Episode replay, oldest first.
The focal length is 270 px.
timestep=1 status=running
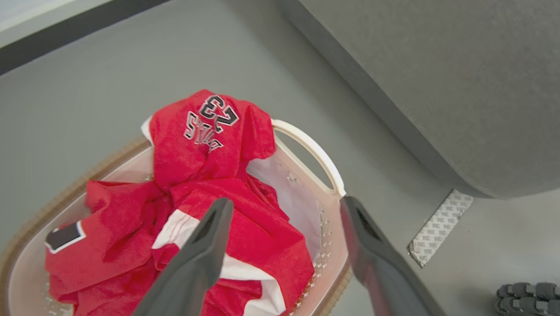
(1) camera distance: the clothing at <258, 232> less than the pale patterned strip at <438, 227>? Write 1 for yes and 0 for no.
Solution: 1
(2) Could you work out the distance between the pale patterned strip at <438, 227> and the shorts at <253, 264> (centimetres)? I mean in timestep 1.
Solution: Roughly 36.1 centimeters in a straight line.
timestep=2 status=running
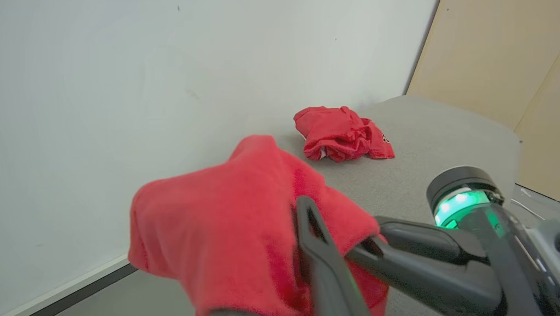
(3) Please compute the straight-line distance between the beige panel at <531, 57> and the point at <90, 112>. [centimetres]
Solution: 164.9 centimeters
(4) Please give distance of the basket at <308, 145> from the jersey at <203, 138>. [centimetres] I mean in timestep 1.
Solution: It's about 11.3 centimeters.
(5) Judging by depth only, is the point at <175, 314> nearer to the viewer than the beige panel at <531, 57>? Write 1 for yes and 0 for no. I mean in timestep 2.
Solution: 1
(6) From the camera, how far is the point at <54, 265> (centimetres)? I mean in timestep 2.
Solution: That's 52.2 centimeters.
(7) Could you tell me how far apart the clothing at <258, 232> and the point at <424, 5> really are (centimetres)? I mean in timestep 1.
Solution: My estimate is 30.7 centimeters.
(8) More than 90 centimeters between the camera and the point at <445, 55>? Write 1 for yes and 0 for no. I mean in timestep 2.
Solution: 1
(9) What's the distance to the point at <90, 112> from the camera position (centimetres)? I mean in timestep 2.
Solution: Close to 47.8 centimeters.
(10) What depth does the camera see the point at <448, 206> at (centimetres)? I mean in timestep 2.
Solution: It's roughly 16.9 centimeters from the lens.
